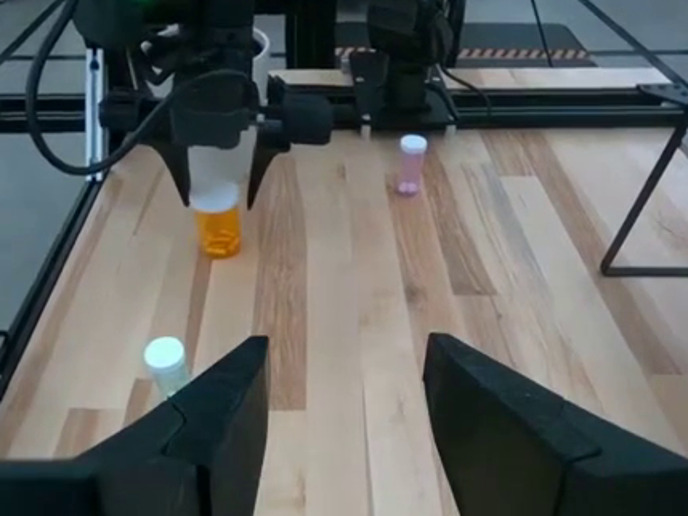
Seen from the wrist camera, is moving the small orange bottle toward the white cap at (412, 143) a move to the right or to the left?
right
Would a 4 in gap between the fingers be too small for the small orange bottle?
no
